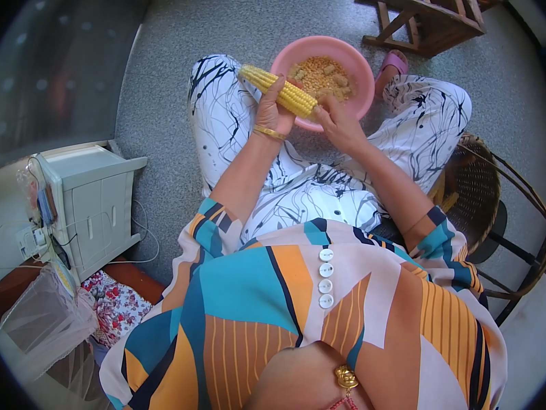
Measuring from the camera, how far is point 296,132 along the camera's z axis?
70.4 centimetres

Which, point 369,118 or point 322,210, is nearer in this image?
point 322,210

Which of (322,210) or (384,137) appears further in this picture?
(384,137)

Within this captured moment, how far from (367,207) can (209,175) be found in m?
0.262

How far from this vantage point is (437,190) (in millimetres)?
584

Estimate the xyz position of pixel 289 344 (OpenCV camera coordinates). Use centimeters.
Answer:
(1.2, 11.2, 14.1)

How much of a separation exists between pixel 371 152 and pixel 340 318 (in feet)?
0.824

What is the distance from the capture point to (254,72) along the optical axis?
0.310 meters

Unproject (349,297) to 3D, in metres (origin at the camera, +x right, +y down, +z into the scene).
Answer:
(0.061, 0.076, 0.152)

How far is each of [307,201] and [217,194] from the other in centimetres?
13.5

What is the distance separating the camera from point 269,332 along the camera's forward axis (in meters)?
0.153

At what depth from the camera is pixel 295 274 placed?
179 mm

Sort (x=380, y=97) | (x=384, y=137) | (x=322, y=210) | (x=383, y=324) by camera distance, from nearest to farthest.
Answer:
(x=383, y=324) → (x=322, y=210) → (x=384, y=137) → (x=380, y=97)

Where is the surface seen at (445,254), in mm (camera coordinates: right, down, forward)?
(241, 72, 215)

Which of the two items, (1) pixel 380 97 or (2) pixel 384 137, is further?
(1) pixel 380 97

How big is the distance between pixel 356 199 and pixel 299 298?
18.7 cm

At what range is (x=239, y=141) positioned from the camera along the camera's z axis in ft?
1.129

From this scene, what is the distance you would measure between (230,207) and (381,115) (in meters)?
0.649

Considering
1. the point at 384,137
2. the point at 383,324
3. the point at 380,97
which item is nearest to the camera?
the point at 383,324

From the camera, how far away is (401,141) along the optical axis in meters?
0.310

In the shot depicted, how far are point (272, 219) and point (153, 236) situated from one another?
91.7 centimetres

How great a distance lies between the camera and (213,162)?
338mm

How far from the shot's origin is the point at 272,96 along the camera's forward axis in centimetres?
30.6
